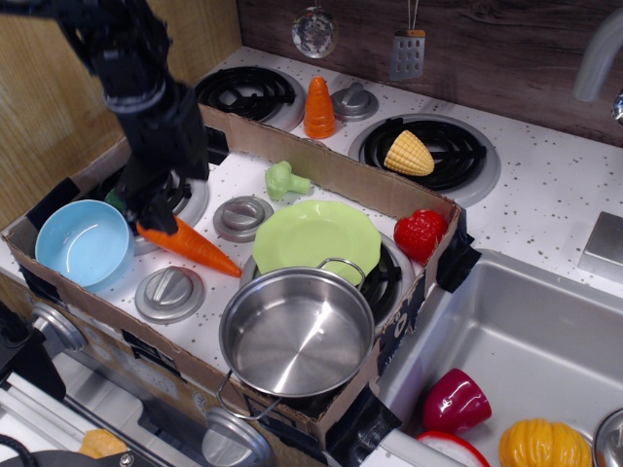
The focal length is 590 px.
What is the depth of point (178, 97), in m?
0.366
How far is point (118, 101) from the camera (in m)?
0.365
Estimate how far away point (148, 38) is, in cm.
33.7
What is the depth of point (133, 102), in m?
0.363
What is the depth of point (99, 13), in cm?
29.7
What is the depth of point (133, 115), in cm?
36.3
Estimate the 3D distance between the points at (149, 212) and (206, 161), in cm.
7.8
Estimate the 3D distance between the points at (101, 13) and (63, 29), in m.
0.042
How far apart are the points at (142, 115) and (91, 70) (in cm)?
3.9
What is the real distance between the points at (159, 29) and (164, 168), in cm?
8.7
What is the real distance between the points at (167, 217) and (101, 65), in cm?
11.4
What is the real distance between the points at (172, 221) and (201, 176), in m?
0.059
